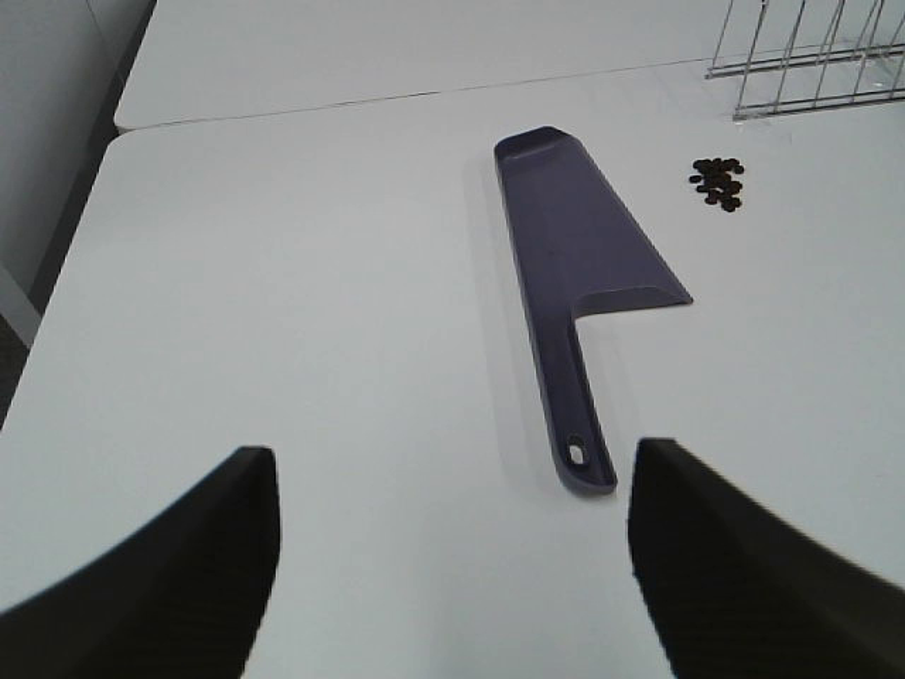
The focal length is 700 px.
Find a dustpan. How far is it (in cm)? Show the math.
Position in the image: (586, 248)
Endpoints: (526, 320), (685, 289)
Apparent size = √((685 - 526)² + (320 - 289)²) = 162 px
True size ≈ 11.4 cm
Distance from the camera = focal length · true size / apparent size = 700 · 11.4 / 162 = 49.3 cm
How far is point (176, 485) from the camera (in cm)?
40.8
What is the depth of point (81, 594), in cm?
7.5
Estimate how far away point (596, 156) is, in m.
0.588
